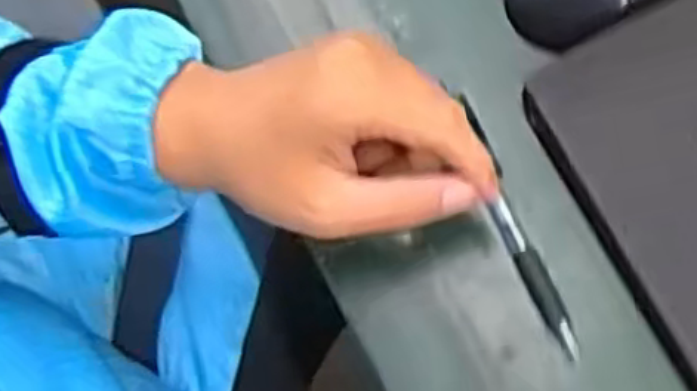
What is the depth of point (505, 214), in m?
0.441
